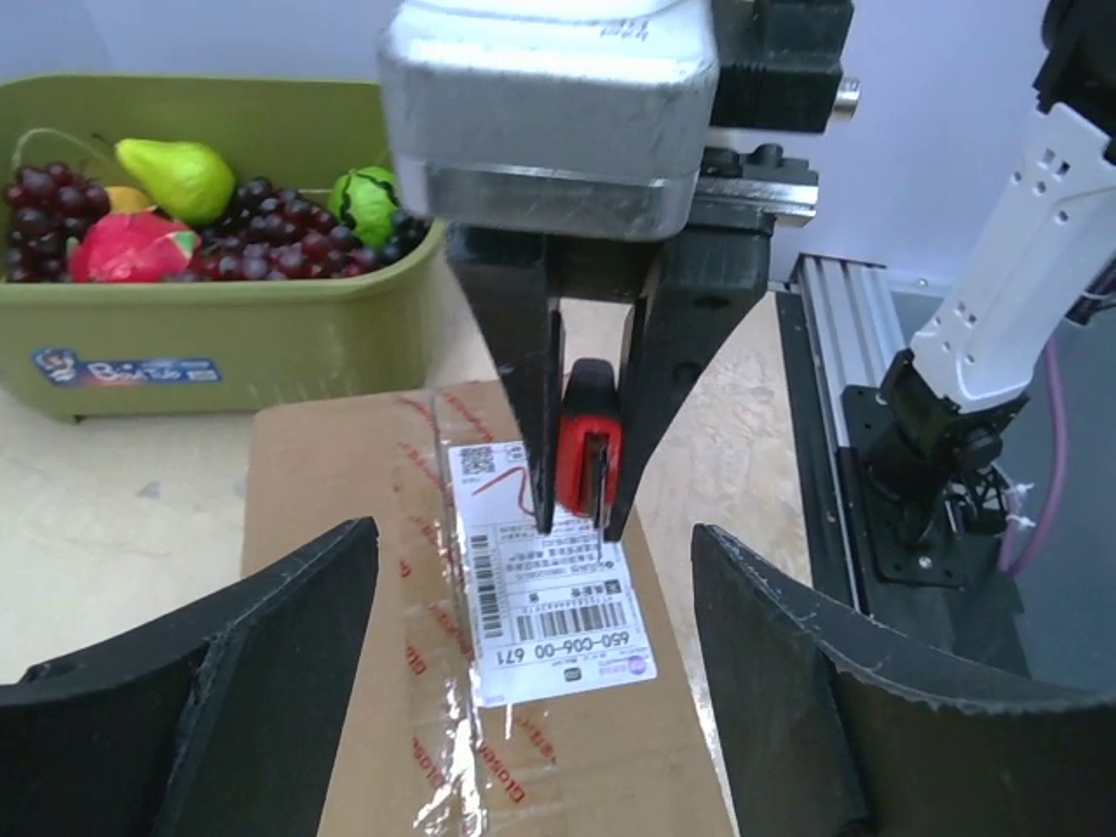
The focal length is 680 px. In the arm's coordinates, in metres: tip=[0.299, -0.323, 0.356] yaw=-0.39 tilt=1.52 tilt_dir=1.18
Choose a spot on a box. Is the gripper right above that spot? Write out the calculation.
Box: pixel (598, 762)
Spot straight below the gripper: (526, 729)
Gap right in the image ≈ 0.029 m
Gap up in the image ≈ -0.011 m
Image right, in the arm's axes = (cos(yaw), sin(yaw)) = (cos(-0.39), sin(-0.39)) = (0.925, -0.380)
Image up, in the arm's axes = (-sin(yaw), cos(yaw)) = (0.380, 0.925)
Move = gap right · image right + gap up · image up = 0.029 · (0.925, -0.380) + (-0.011) · (0.380, 0.925) = (0.023, -0.021) m
Target = tip + move = (0.299, -0.323) + (0.023, -0.021) = (0.322, -0.344) m
Length of the move = √(0.023² + (-0.021)²) = 0.031 m
Lined up (within 0.02 m)? 0.031 ≥ 0.02, so no
